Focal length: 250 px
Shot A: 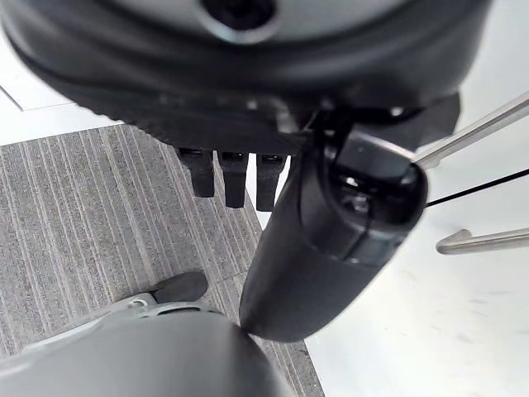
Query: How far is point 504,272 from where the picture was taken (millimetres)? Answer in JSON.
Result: {"value_mm": 154}
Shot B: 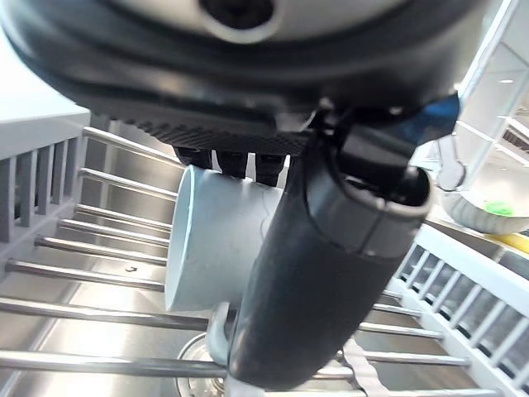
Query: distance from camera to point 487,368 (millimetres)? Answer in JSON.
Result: {"value_mm": 181}
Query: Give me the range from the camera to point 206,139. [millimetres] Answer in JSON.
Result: {"value_mm": 75}
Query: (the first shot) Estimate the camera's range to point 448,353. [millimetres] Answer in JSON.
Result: {"value_mm": 223}
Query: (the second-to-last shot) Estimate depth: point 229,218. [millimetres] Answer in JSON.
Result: {"value_mm": 677}
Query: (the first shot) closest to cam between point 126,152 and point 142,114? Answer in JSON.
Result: {"value": "point 142,114"}
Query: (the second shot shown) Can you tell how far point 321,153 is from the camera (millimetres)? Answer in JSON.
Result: {"value_mm": 57}
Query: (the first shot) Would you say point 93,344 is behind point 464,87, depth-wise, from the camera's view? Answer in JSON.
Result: {"value": false}
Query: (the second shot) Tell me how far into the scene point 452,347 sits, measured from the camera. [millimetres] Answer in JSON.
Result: {"value_mm": 206}
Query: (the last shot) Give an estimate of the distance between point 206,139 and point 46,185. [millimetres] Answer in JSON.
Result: {"value_mm": 167}
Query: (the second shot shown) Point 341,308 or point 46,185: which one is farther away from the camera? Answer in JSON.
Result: {"value": "point 46,185"}
